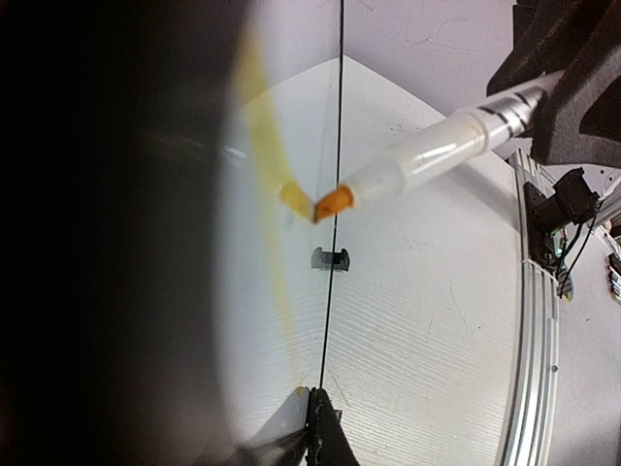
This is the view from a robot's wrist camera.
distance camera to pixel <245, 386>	26.0 cm
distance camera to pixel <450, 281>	38.9 cm
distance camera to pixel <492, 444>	29.6 cm
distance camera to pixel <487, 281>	41.1 cm
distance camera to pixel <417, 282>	37.1 cm
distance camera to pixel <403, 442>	27.5 cm
